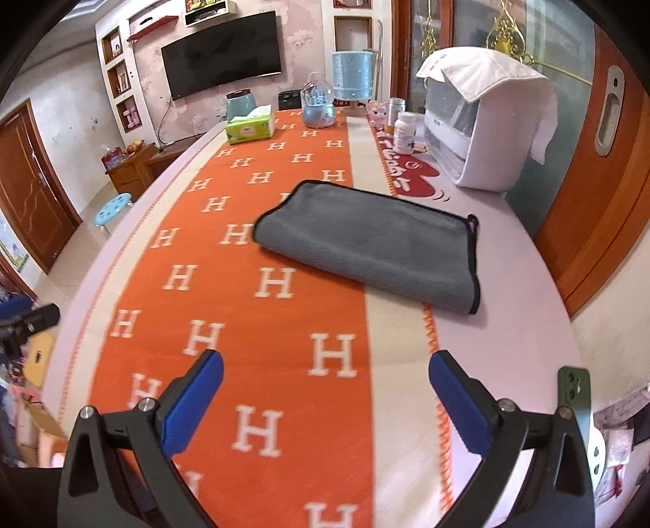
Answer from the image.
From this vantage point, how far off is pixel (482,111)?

Estimated at 11.0 inches.

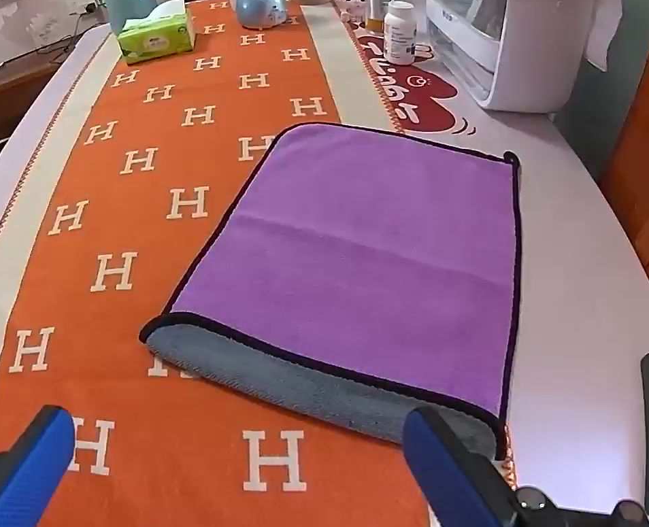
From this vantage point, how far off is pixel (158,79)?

Estimated at 24.2 inches.

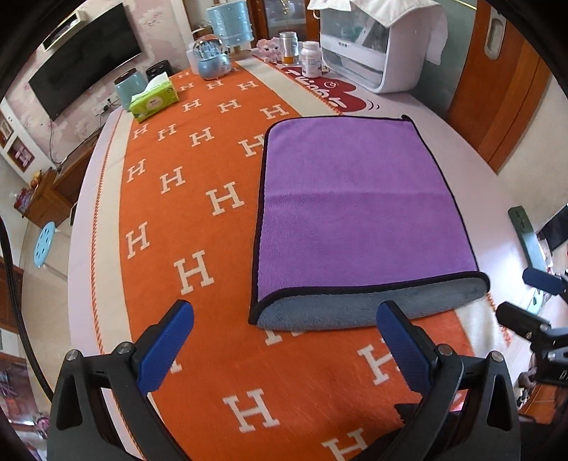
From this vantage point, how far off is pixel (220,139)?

Estimated at 13.9 inches.

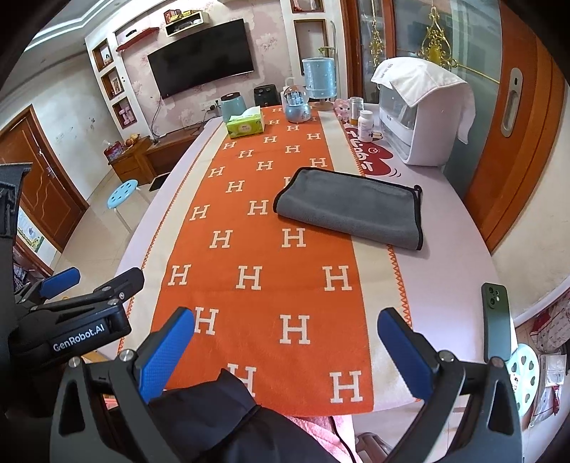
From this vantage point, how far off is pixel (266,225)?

Estimated at 17.5 inches.

